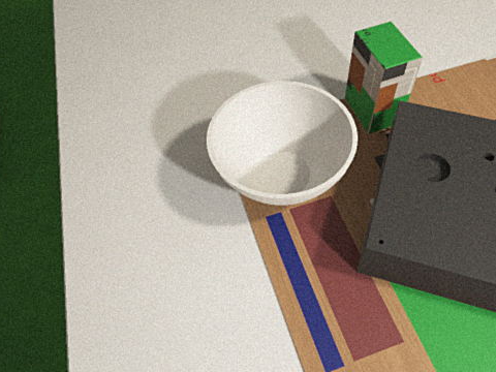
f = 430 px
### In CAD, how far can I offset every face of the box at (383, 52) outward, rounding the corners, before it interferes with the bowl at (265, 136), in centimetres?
4.1 centimeters

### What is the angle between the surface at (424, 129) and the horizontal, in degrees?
0 deg

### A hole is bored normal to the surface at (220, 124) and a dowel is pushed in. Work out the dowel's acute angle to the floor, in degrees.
16 deg

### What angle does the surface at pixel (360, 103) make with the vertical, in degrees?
0 deg

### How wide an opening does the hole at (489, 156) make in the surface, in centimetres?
0.9 centimeters

